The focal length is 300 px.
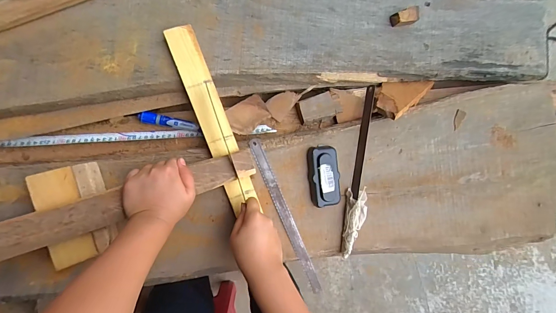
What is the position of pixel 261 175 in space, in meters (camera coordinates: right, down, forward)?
(-0.030, 0.033, 0.525)

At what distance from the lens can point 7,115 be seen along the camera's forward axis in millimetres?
470

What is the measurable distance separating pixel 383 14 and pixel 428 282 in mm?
1147

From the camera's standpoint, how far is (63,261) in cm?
44.4

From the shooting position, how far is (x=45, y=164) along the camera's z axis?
478 mm

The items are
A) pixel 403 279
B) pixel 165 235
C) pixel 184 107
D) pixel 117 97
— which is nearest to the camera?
pixel 165 235

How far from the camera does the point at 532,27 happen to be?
0.570 meters

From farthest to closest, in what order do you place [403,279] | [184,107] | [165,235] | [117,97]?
[403,279], [184,107], [117,97], [165,235]

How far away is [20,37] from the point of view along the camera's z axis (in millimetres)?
465

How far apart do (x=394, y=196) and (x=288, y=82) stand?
0.289 metres

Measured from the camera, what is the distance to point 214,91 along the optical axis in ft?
1.632

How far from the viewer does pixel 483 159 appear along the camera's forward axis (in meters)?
0.573

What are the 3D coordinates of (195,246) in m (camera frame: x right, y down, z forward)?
(-0.144, 0.157, 0.515)

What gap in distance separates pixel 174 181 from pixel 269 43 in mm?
287

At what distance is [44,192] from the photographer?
43.5 cm

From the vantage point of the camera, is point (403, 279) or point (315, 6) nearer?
point (315, 6)

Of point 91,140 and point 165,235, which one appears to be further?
point 91,140

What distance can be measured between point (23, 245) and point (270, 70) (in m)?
0.446

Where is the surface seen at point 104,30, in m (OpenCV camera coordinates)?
(-0.286, -0.207, 0.487)

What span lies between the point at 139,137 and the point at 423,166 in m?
0.528

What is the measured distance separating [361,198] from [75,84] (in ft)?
1.684

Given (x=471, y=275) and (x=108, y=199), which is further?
(x=471, y=275)

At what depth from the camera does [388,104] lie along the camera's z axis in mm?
522
